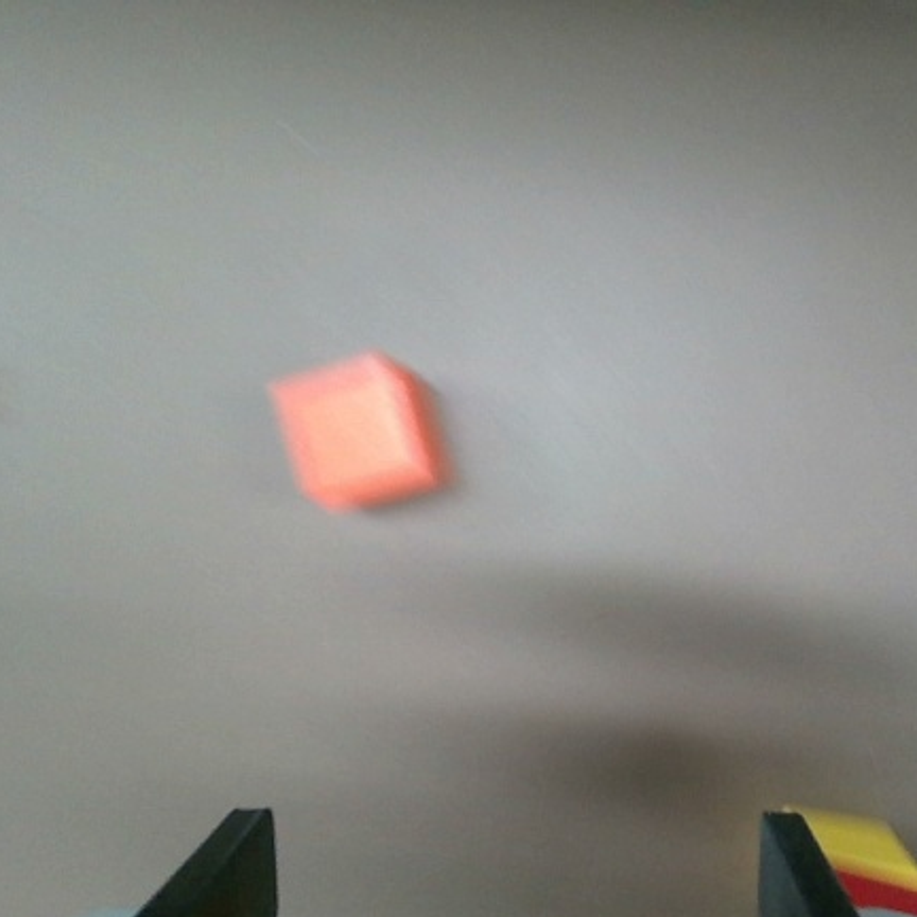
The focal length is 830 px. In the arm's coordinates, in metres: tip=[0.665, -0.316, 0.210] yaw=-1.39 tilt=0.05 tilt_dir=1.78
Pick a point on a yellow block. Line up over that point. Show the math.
Yellow block: at (864, 848)
Where the gripper would land: (575, 610)
Error right in the image ≈ 0.123 m
Error up in the image ≈ -0.099 m
Image right, in the arm's axes = (cos(yaw), sin(yaw)) = (cos(-1.39), sin(-1.39)) = (0.180, -0.984)
Image up, in the arm's axes = (-sin(yaw), cos(yaw)) = (0.984, 0.180)
Move = error right · image right + error up · image up = 0.123 · (0.180, -0.984) + (-0.099) · (0.984, 0.180) = (-0.075, -0.139) m
Target = tip + move = (0.665, -0.316) + (-0.075, -0.139) = (0.590, -0.455) m
Length of the move = √((-0.075)² + (-0.139)²) = 0.158 m
Lined up already (within 0.02 m)? 0.158 ≥ 0.02, so no
